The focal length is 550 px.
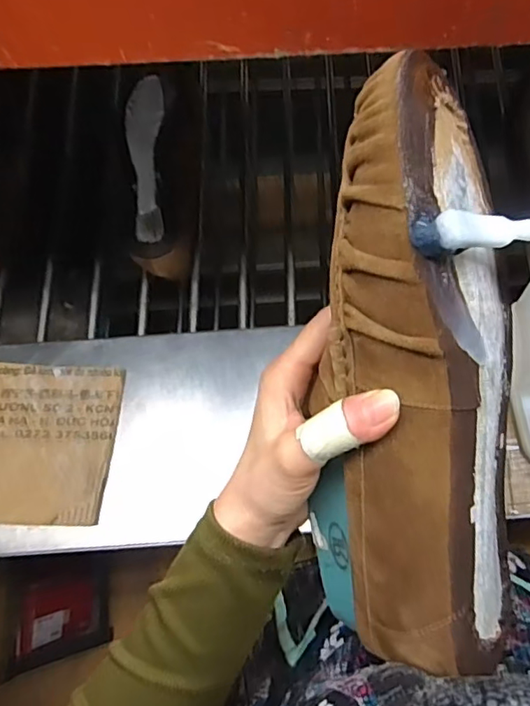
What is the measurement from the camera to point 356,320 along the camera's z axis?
0.230 m

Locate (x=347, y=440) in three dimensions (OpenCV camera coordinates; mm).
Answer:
(38, 38, 234)

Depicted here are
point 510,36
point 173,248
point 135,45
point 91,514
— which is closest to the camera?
point 510,36

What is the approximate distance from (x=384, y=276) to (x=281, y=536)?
15.7 centimetres

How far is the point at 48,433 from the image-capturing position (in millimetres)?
676

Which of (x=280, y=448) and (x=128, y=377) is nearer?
(x=280, y=448)

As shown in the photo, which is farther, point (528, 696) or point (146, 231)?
point (146, 231)

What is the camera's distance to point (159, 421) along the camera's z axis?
0.672 metres

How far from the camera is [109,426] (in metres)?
0.666

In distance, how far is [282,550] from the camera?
30.1cm

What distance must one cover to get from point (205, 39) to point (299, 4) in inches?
2.33

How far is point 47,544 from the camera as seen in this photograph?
2.081 ft

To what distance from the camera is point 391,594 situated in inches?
9.87

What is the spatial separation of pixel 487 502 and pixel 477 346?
81mm

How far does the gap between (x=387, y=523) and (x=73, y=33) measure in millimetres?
307

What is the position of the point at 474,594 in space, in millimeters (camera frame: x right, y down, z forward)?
(100, 114, 245)

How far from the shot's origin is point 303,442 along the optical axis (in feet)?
0.793

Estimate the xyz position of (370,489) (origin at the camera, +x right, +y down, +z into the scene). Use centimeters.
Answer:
(5.1, 6.4, 25.1)

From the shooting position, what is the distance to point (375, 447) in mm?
245

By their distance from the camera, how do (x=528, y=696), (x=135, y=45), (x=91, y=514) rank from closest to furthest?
(x=528, y=696), (x=135, y=45), (x=91, y=514)

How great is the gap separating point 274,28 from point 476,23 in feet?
0.367

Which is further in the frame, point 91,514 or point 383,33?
point 91,514
